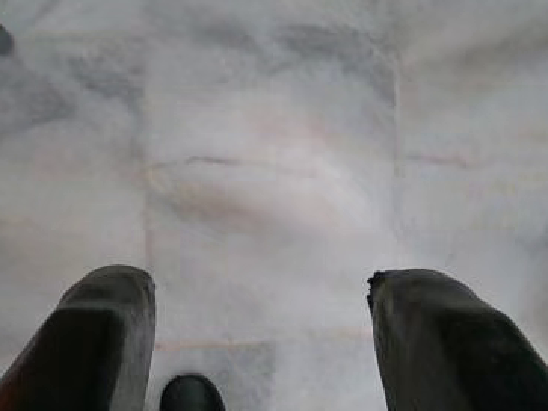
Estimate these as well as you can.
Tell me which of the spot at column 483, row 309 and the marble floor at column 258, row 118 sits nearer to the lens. spot at column 483, row 309
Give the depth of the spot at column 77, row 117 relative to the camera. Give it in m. 0.672
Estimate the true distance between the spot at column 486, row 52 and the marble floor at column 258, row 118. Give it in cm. 26.3
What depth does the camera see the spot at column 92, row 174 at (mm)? 662
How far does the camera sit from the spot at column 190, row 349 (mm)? 635
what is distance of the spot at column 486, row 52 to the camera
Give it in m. 0.704
